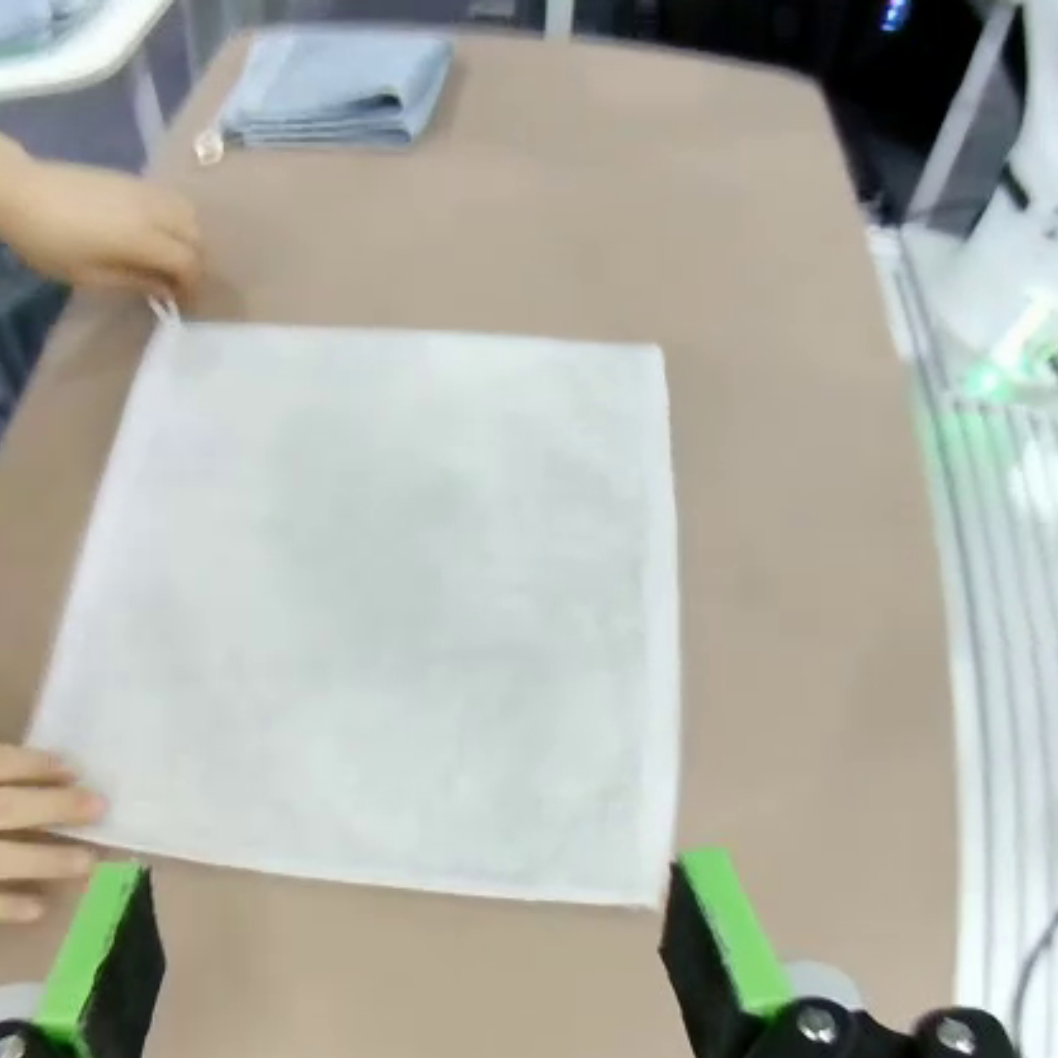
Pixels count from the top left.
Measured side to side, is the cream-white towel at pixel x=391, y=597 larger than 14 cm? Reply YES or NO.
YES

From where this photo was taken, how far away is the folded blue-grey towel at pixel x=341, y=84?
69.8 cm

